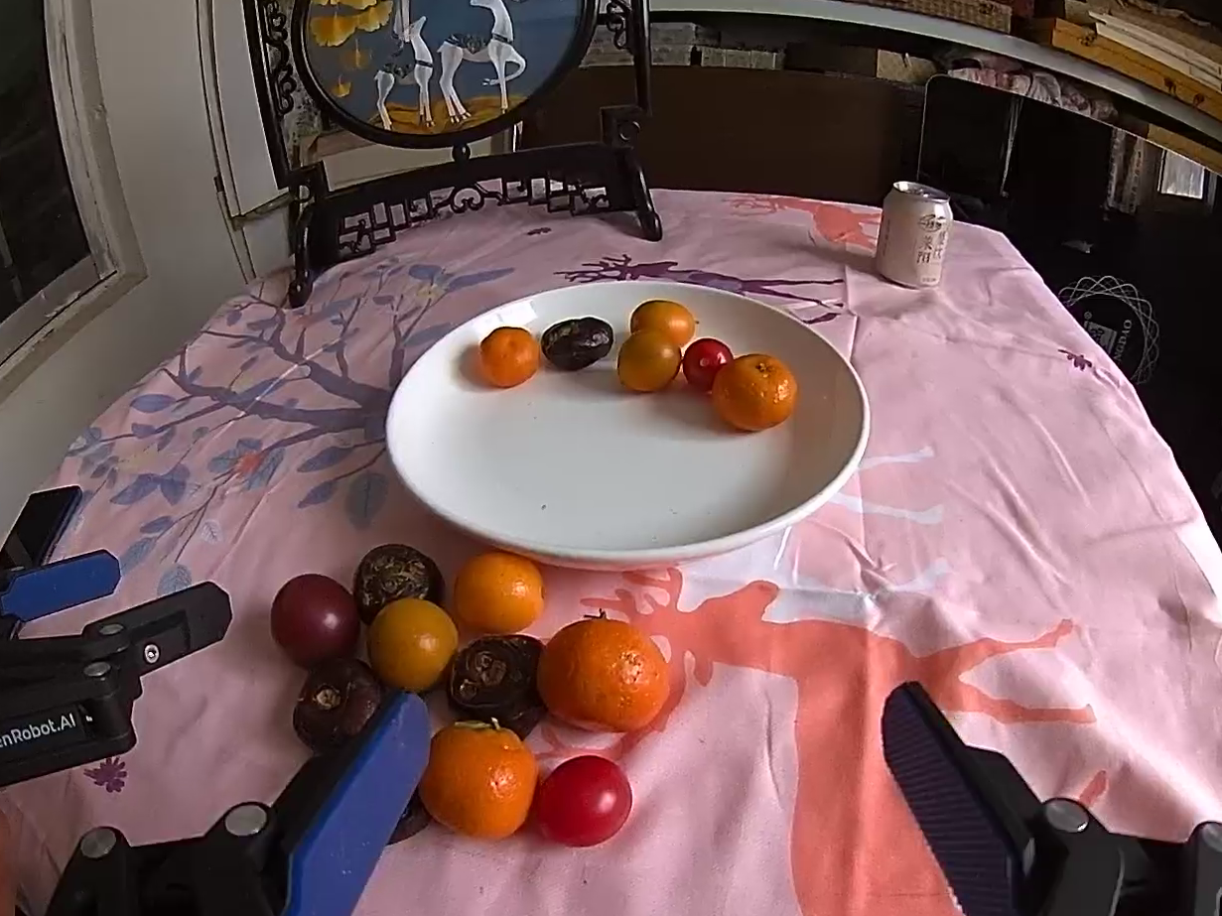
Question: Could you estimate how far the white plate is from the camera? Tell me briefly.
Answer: Its depth is about 30.9cm.

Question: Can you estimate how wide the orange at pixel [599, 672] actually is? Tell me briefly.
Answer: Maybe 4.4cm.

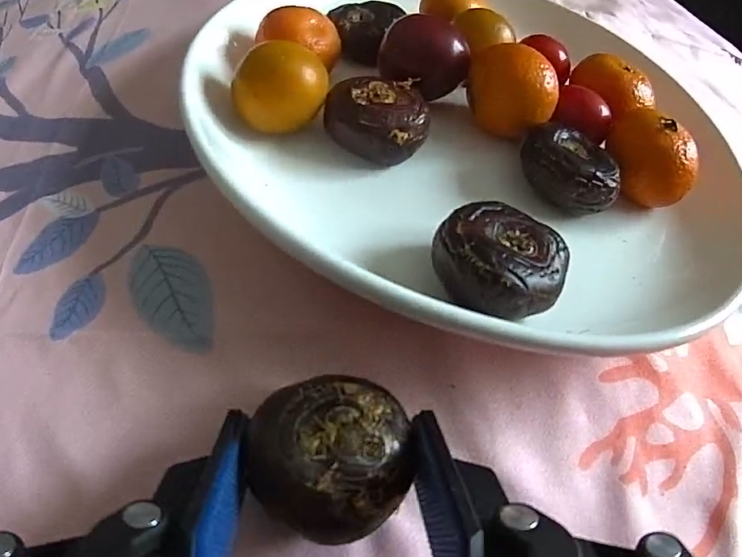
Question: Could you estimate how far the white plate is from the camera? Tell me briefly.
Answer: Its depth is about 16.1cm.

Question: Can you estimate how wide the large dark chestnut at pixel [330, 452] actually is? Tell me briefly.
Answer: Maybe 3.8cm.

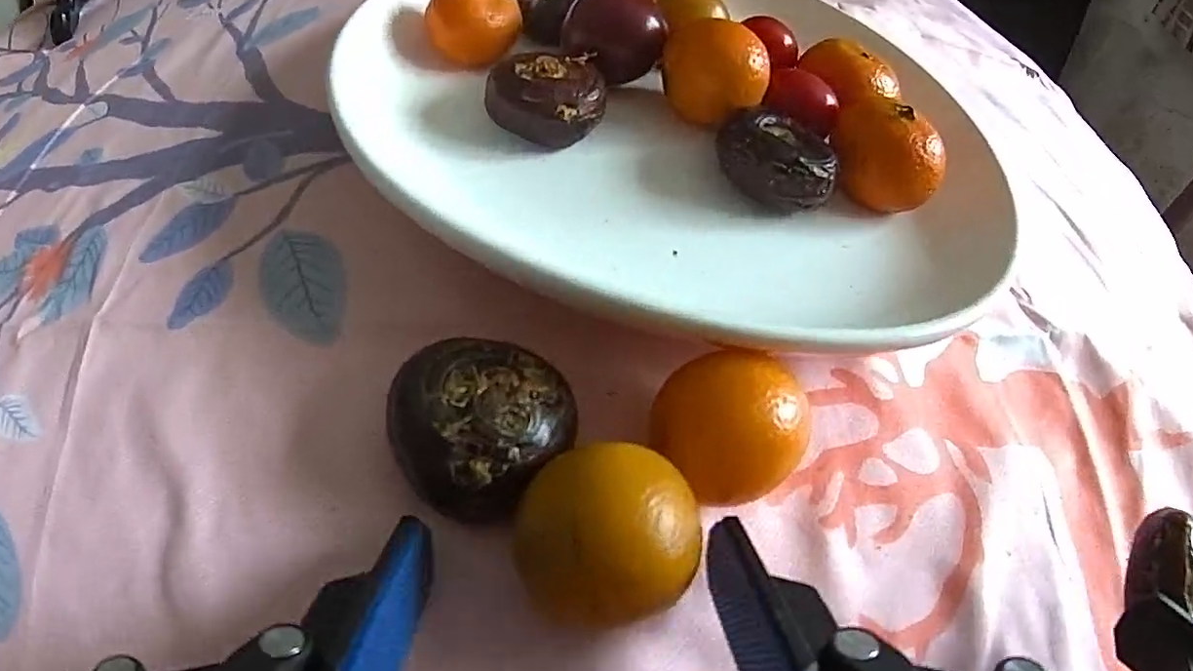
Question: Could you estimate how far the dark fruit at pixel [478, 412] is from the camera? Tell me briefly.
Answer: Its depth is about 11.9cm.

